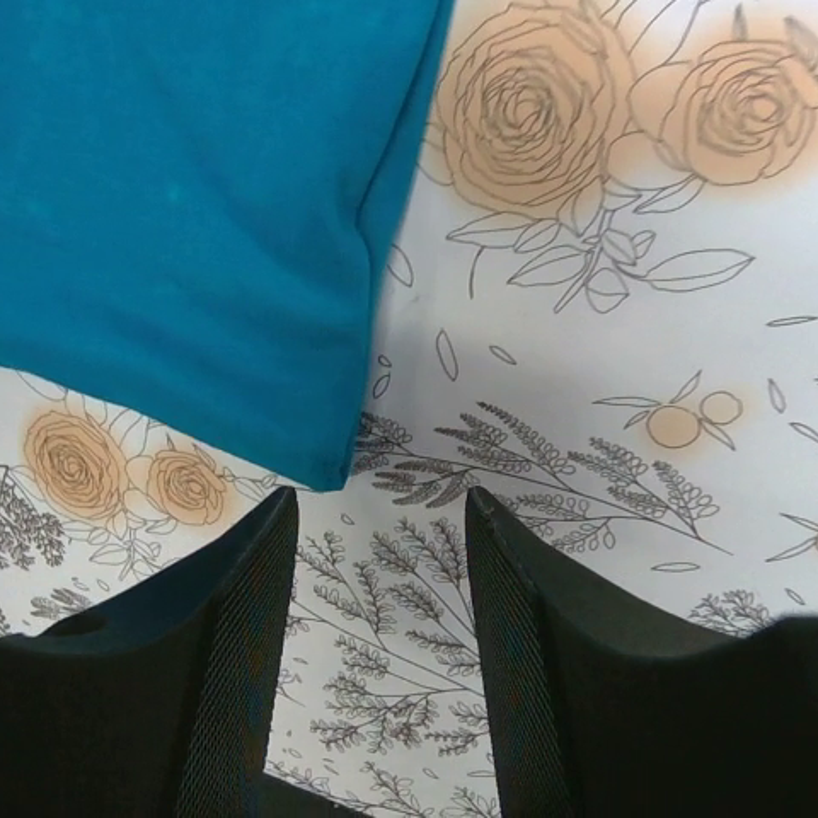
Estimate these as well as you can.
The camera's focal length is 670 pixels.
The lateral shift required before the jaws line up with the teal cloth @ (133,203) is 6.4 centimeters to the left.
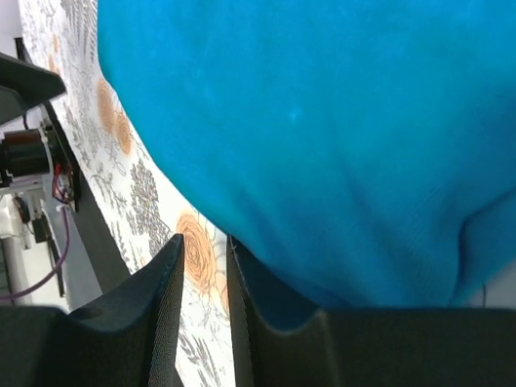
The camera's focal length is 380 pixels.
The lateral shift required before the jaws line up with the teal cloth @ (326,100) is 2.9 centimeters to the right.
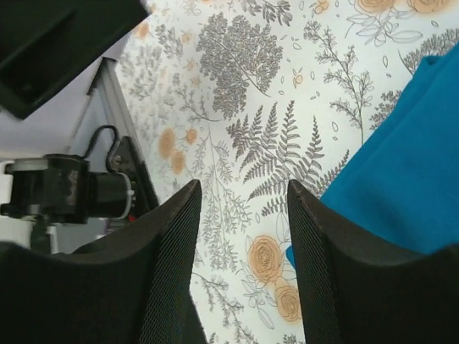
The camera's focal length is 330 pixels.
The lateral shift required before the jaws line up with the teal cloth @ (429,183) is 10.4 centimeters to the right.
